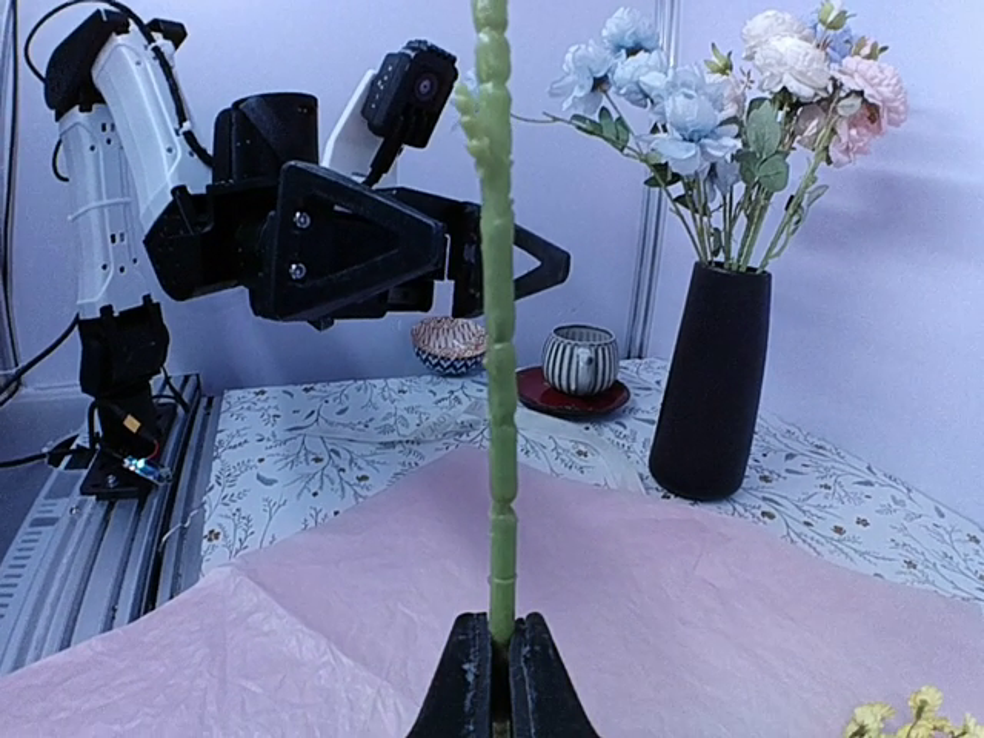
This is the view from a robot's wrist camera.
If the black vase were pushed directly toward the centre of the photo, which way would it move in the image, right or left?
left
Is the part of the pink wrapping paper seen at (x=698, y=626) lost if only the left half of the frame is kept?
yes
